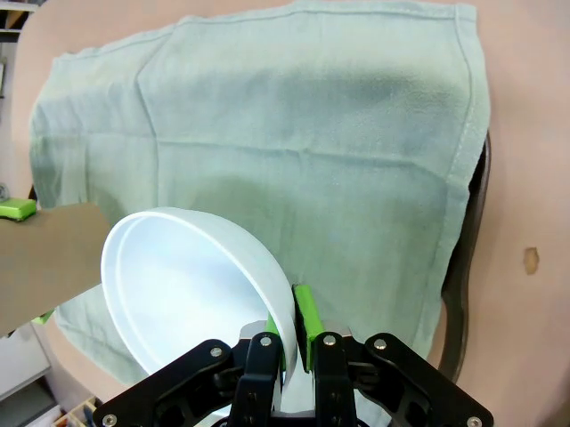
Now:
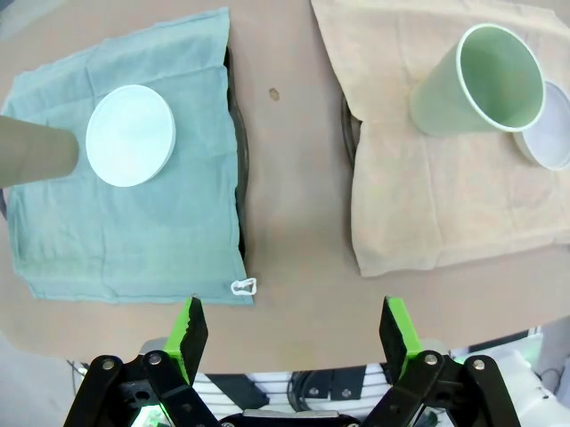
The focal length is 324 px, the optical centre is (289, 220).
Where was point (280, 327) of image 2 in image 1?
out of view
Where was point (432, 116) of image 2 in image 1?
out of view
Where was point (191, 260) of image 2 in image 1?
out of view
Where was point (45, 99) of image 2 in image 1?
[82, 116]
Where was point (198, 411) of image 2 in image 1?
on the gripper
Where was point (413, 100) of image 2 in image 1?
out of view
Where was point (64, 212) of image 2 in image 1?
hidden
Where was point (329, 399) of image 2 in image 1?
out of view
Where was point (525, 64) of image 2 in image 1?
out of view
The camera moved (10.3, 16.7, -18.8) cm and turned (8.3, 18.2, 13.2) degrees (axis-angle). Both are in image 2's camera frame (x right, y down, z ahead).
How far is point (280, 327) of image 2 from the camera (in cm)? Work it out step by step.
In image 1: out of view, so can't triangulate
Depth by eye ~ 40.2 cm
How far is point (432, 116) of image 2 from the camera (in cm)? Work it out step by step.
In image 1: out of view, so can't triangulate
Depth by eye ~ 28.9 cm
